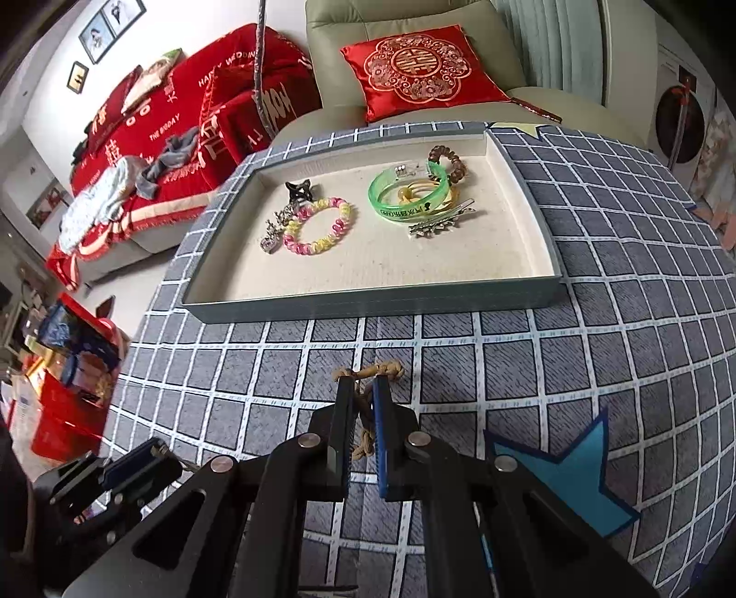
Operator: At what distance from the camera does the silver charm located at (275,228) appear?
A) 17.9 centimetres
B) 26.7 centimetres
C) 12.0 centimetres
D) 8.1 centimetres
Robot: B
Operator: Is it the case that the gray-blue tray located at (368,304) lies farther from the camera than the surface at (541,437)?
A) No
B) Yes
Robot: B
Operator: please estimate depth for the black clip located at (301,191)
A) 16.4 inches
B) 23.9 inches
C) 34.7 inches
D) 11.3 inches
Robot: D
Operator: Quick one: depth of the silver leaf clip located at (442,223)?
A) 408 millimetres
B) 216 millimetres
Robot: B
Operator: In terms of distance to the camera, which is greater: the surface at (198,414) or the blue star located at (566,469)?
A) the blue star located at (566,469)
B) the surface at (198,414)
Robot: B
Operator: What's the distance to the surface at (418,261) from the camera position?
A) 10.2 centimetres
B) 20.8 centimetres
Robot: B
